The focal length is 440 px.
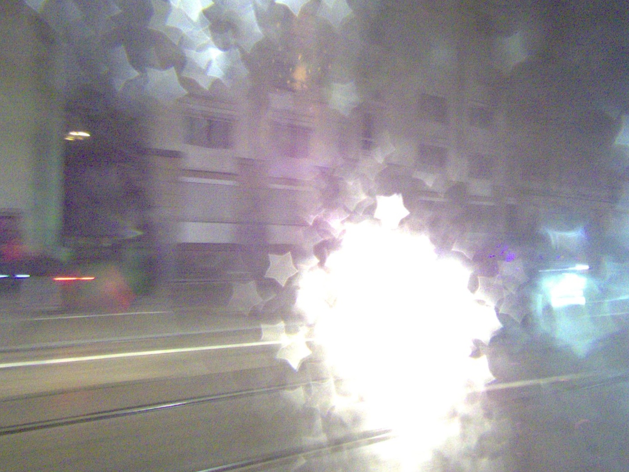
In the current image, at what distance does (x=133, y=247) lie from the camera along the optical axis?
32.4m

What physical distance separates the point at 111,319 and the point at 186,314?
1.44m

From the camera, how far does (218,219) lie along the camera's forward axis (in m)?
19.4

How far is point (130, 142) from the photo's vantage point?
3607 centimetres

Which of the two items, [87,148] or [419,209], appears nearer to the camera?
[419,209]

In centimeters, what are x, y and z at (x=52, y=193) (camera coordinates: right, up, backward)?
(-1518, 241, -2706)

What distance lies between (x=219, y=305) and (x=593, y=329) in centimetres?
756

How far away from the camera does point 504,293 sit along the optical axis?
21.8 feet

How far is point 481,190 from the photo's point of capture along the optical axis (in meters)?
25.8

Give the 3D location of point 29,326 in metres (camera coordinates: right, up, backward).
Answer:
(-5.19, -1.58, -8.50)

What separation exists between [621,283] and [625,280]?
0.61 meters

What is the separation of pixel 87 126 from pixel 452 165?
26.8 metres

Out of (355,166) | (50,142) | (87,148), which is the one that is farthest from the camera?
(87,148)

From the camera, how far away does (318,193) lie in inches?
831

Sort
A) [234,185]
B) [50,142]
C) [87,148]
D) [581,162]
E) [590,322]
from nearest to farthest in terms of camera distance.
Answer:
1. [590,322]
2. [234,185]
3. [50,142]
4. [581,162]
5. [87,148]

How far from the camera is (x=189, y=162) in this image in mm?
18951

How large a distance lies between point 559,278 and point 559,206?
82.8 ft

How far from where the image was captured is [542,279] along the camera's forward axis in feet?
22.9

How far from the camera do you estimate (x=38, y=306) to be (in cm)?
974

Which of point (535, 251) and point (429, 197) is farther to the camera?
point (429, 197)

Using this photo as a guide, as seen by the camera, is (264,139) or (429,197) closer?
(264,139)

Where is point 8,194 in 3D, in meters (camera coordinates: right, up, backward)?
(-13.90, 1.84, -21.38)

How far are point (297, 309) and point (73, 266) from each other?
15.8ft
